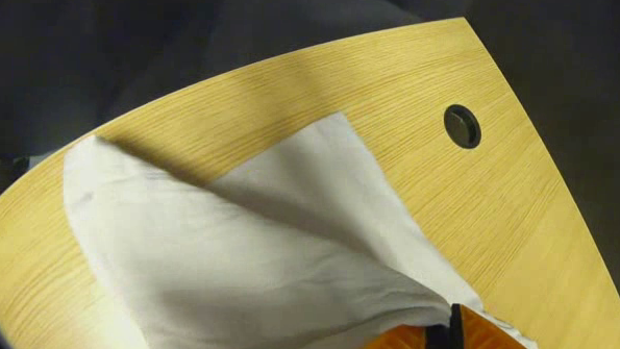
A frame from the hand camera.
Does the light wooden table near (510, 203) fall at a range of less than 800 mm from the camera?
Yes

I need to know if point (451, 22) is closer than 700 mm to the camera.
Yes

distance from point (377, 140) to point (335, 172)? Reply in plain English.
65 mm or so.

